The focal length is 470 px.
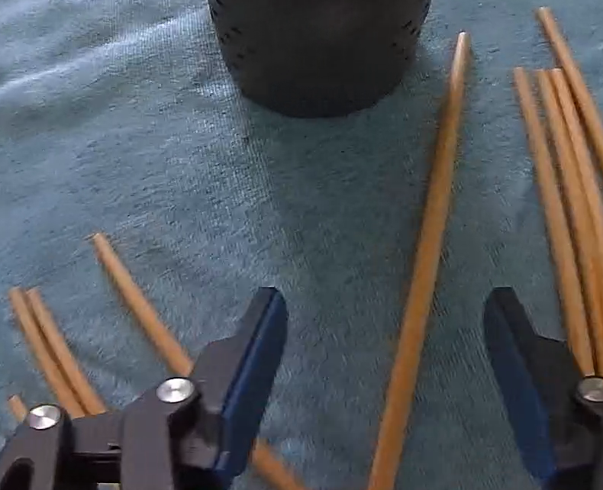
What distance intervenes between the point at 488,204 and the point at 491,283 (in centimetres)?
2.7

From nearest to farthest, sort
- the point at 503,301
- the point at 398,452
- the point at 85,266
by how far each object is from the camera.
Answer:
the point at 503,301
the point at 398,452
the point at 85,266

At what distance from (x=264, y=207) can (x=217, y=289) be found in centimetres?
3.1

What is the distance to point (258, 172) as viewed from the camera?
0.158m

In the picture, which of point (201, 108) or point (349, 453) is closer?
point (349, 453)

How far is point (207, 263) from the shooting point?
152 mm

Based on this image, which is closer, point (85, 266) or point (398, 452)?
point (398, 452)

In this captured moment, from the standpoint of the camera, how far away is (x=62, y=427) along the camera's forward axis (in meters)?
0.078

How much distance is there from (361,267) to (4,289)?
0.135 m

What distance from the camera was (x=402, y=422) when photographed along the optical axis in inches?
5.26

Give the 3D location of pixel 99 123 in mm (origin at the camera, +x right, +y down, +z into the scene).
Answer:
(-80, -44, 167)

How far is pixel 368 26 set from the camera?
0.113 m

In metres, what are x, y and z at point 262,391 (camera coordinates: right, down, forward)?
(-0.009, 0.032, 0.100)

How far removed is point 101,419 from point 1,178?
13.1 centimetres

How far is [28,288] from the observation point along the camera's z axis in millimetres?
153

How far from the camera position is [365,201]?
15.3cm

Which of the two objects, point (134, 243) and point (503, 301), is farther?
point (134, 243)

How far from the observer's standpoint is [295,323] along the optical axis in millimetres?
146

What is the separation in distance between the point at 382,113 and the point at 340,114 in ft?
0.050

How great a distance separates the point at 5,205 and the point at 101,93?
0.060 metres

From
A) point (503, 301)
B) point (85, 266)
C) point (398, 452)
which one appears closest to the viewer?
point (503, 301)

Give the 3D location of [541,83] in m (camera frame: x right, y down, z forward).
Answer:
(0.091, -0.061, 0.155)

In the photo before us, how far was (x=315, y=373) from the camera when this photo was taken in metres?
0.142
